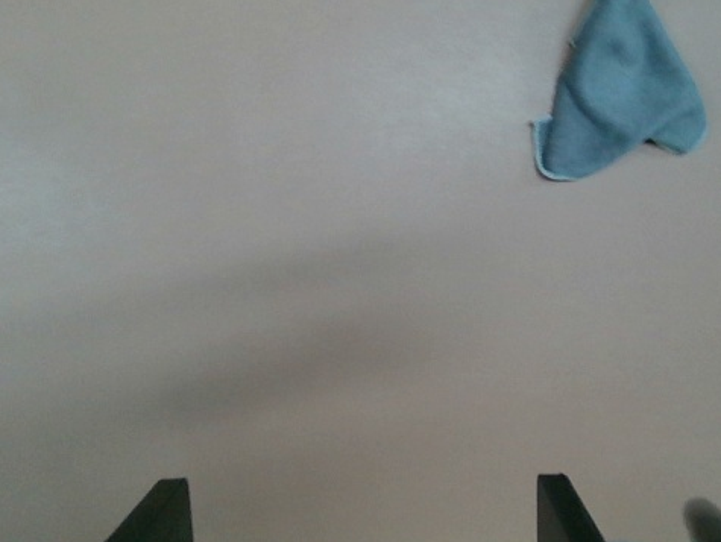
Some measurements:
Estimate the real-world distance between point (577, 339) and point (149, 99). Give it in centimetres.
roughly 50.5 centimetres
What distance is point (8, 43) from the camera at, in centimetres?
roughly 59.9 centimetres
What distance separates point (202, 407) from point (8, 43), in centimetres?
roughly 41.6 centimetres
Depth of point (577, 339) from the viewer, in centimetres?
roughly 61.4 centimetres
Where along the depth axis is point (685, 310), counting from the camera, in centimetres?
roughly 60.0 centimetres
